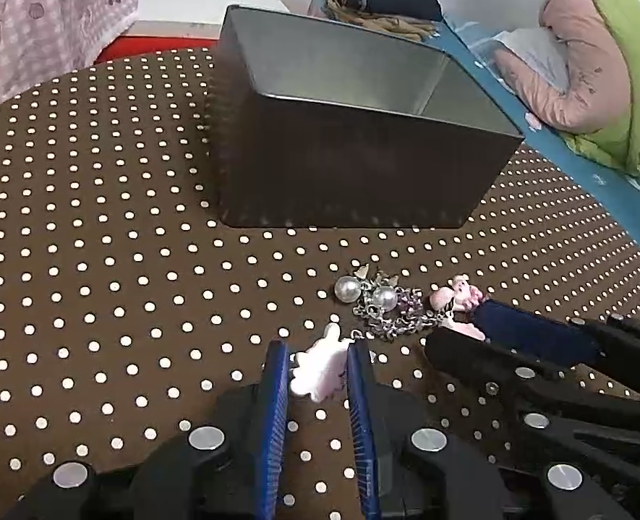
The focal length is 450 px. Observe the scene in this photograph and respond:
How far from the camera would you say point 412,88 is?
27.4 cm

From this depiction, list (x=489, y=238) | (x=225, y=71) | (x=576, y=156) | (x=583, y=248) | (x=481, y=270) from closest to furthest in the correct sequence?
1. (x=225, y=71)
2. (x=481, y=270)
3. (x=489, y=238)
4. (x=583, y=248)
5. (x=576, y=156)

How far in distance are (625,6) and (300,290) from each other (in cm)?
163.5

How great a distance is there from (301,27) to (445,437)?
216 millimetres

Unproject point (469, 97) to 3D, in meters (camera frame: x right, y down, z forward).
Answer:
(0.088, -0.095, 0.241)

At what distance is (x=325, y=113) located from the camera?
16.2 centimetres

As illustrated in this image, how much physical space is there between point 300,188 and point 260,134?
3.6 centimetres

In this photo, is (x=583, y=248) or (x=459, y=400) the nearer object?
(x=459, y=400)

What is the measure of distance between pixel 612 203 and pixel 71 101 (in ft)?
4.434

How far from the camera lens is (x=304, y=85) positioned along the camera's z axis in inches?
9.98

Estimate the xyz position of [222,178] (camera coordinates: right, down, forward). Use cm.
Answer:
(-4.3, -3.6, 19.4)

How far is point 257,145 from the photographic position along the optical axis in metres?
0.166

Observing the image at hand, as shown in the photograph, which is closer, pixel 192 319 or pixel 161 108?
pixel 192 319

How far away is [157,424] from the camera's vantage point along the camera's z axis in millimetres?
133

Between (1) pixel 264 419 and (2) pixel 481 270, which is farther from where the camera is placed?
(2) pixel 481 270

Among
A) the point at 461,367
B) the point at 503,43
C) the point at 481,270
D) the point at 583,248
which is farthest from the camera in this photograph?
the point at 503,43

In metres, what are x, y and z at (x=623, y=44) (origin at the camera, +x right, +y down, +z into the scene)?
(0.992, -0.689, 1.084)

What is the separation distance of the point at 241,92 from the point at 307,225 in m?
0.073

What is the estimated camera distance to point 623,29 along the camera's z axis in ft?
3.549

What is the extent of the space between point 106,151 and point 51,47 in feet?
1.657

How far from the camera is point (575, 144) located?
1.249 m

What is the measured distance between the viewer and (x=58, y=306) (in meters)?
0.146

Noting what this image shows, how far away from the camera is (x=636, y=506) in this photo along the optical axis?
80mm
